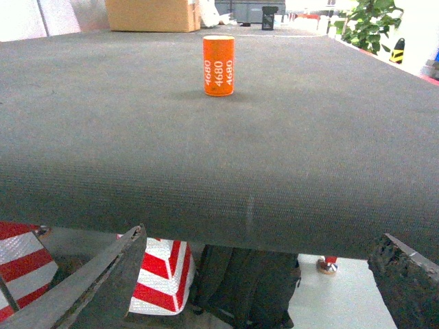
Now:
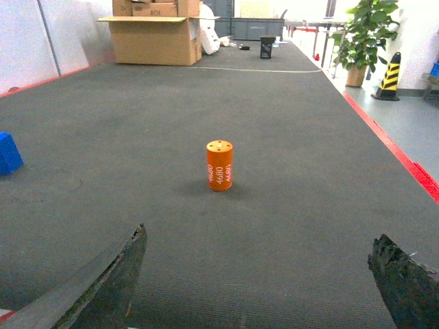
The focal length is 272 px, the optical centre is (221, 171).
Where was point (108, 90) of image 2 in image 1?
[98, 43]
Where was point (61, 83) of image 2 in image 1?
[47, 39]
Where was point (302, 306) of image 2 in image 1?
[332, 184]
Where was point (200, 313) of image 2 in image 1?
[192, 195]
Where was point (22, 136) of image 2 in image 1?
out of view
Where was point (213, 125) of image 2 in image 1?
hidden
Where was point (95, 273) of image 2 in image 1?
on the gripper
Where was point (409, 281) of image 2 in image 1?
on the gripper
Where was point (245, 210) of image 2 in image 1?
[250, 108]
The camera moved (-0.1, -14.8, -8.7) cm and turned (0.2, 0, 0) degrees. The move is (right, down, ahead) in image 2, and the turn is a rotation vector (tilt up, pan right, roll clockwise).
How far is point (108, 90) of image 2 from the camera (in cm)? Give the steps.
Match in image 1: (98, 43)
Lens distortion: small
With the camera's turn undone = (98, 43) rotated by (-0.2, 0, 0) degrees = (98, 44)
Parallax in y = 44 − 90 = -46 px
Pixels from centre = 44 − 171 = -127 px
Depth = (focal length × move down − pixels from centre × move ahead) ÷ parallax = (272 × (-14.8) − (-127) × (-8.7)) ÷ (-46) = (-4025.6 − 1104.9) ÷ (-46) = -5130.5 ÷ (-46) = 111.5 cm
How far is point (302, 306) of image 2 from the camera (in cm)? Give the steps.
Match in image 1: (332, 184)
Lens distortion: small
With the camera's turn undone = (332, 184) rotated by (-0.2, 0, 0) degrees = (332, 185)
Parallax in y = 185 − 306 = -121 px
Pixels from centre = 185 − 171 = 14 px
Depth = (focal length × move down − pixels from centre × move ahead) ÷ parallax = (272 × (-14.8) − 14 × (-8.7)) ÷ (-121) = (-4025.6 − (-121.8)) ÷ (-121) = -3903.8 ÷ (-121) = 32.3 cm
